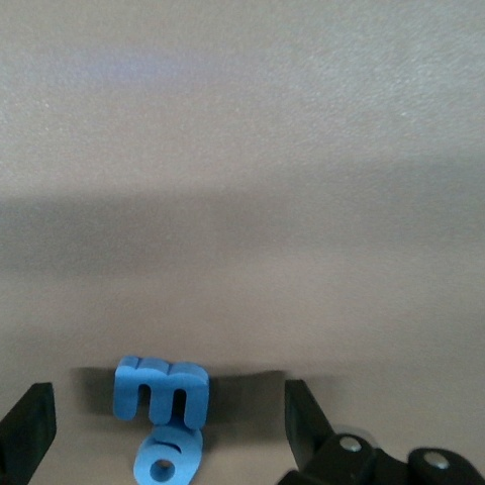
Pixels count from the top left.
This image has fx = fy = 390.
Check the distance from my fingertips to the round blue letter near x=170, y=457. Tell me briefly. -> 1.0 inches.
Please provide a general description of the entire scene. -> Two blue pieces, one shaped like a lowercase letter m and the other rounded with a hole, lie close together on a plain greyish-beige surface. Black gripper fingers are visible at the lower left and lower right, with metal fasteners on the right-hand side. Soft, dark shadows fall across the otherwise empty surface.
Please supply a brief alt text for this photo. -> Blue letter-like pieces between black gripper fingers
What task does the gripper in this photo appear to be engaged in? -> Possibly picking up blue letter-shaped pieces
